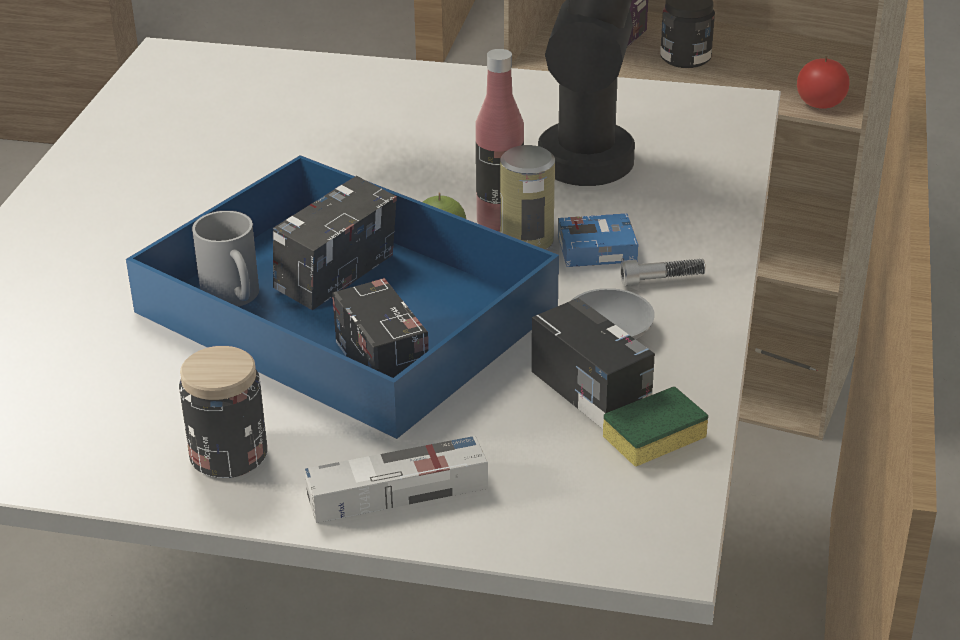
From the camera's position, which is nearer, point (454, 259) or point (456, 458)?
point (456, 458)

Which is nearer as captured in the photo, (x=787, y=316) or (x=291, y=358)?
(x=291, y=358)

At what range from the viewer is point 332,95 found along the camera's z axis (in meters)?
2.383

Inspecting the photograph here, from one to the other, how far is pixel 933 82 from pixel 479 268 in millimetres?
2510

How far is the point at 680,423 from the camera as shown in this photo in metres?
1.705

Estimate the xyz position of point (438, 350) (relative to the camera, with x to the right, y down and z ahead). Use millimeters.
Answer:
(-44, 32, 1744)

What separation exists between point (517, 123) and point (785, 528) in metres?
1.100

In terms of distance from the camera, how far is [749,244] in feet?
6.701

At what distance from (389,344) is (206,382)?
0.220 meters

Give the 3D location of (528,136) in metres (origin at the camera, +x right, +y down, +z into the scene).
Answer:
(0.067, -0.255, 2.276)

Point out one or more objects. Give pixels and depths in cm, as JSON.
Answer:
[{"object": "box", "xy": [590, 359], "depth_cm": 172.2}]

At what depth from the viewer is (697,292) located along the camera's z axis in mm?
1957

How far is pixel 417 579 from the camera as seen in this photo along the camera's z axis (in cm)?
159.6

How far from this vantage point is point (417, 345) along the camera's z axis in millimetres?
1775

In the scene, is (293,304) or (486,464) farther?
(293,304)

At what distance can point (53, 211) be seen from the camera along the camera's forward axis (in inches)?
83.67

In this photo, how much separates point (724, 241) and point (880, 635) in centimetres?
61.8

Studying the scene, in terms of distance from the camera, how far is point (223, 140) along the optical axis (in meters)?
2.276
